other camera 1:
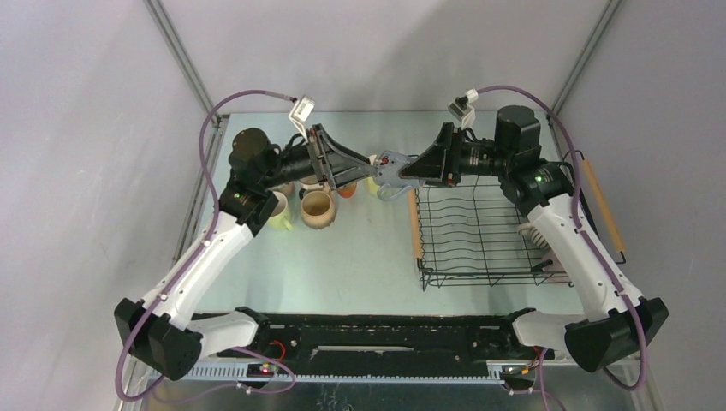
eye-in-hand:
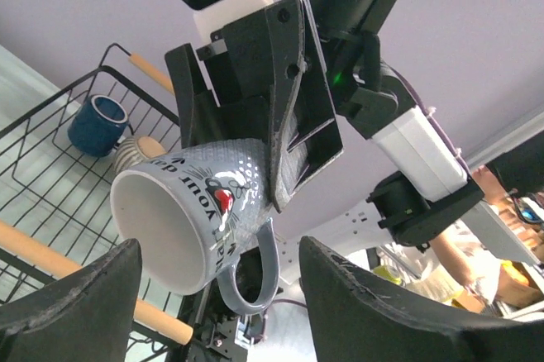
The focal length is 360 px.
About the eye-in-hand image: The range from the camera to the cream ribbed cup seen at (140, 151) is 25.5 in.
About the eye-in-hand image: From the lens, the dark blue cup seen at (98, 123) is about 24.6 in away.
